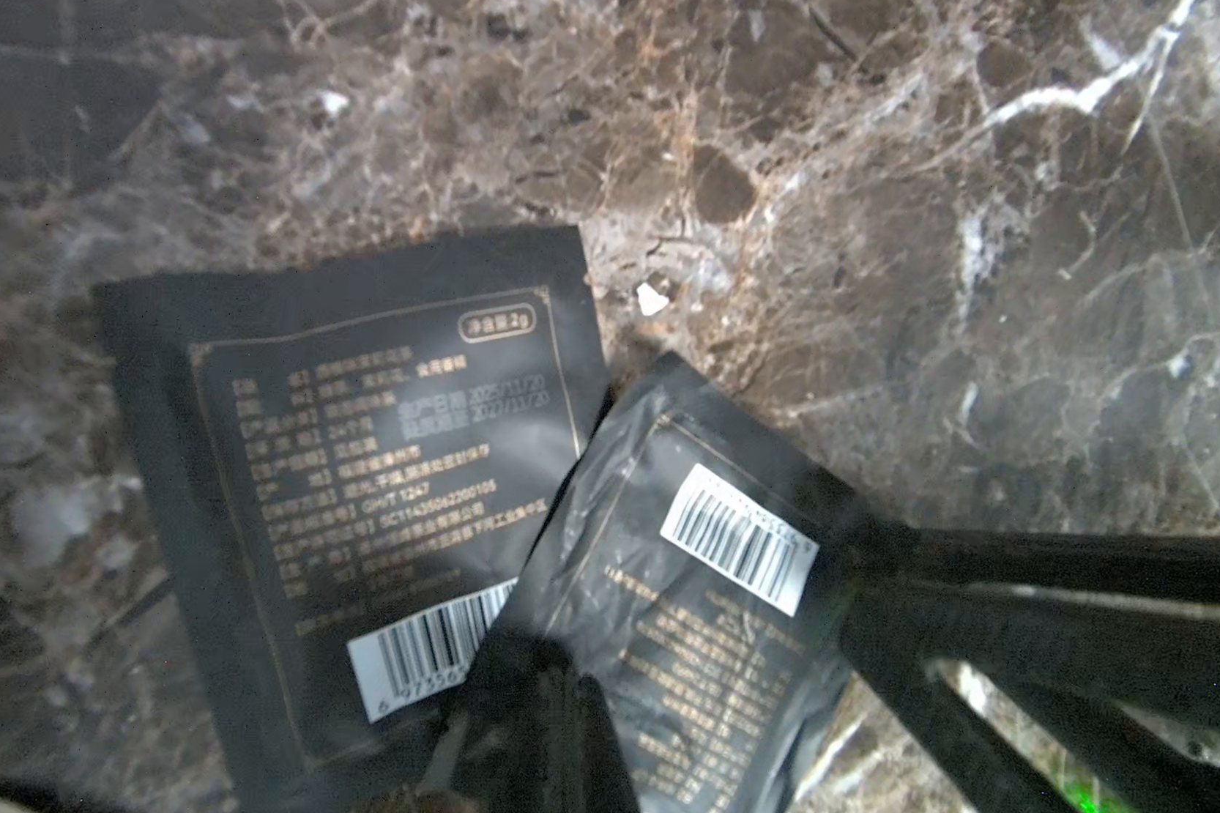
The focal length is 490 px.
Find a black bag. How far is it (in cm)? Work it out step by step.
Pixel: (362, 409)
Edge pixels: (337, 262), (434, 739)
Size in the image = √((434 - 337)² + (739 - 262)²) = 487 px
Real size ≈ 8.2 cm
Distance = focal length × real size / size in the image = 490 × 8.2 / 487 = 8.3 cm
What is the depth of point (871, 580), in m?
0.112
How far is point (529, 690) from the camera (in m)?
0.088
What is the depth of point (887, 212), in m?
0.123
